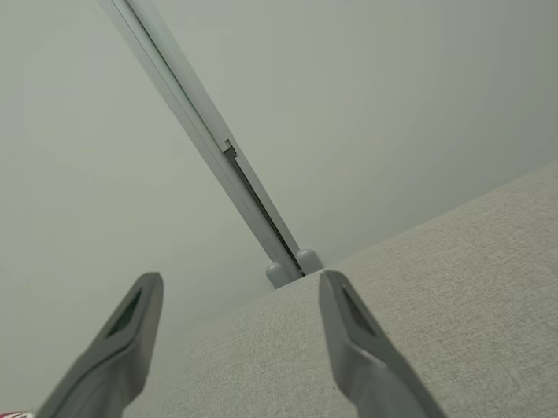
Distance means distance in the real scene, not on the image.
point 467,11 to point 438,153 dist: 8.3 inches
point 378,220 distance from point 444,278: 16.8 inches
farther from lens, point 444,278 or point 467,11: point 467,11
3D distance between point 242,64 and point 279,321: 17.2 inches
deeper object, point 449,227 vs point 378,220: point 378,220
front-most of point 279,321, point 242,64: point 279,321
